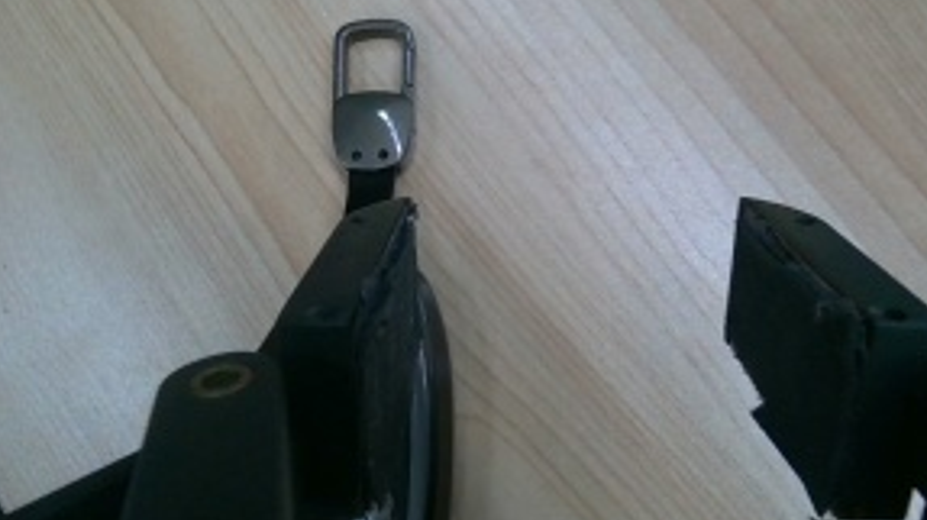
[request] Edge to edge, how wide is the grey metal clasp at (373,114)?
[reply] 1.9 cm
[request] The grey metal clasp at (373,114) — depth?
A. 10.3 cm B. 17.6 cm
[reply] B
